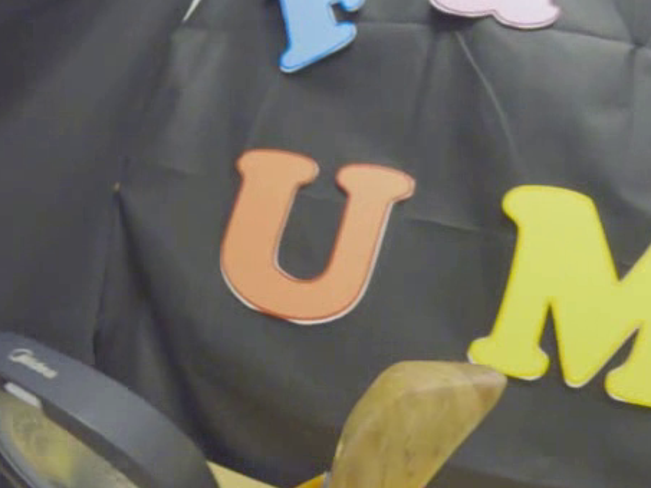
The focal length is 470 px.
**Distance of the surface at column 263, row 398 from the lens? Don't use digits.**
Seven hundred sixty-nine millimetres.

**Out of the surface at column 496, row 406 and the spoon at column 403, row 448, which one is the farther away?**
The surface at column 496, row 406.

**If I'm looking through this camera, how far away is the surface at column 278, row 50? Don't use digits.**
Nine hundred millimetres.

**How far from the camera would you say the surface at column 331, row 369 is? Don't use digits.**
Seven hundred twenty-nine millimetres.

**distance from the spoon at column 403, row 448 to the surface at column 316, row 0? Don't use digits.**
One thousand seven millimetres.

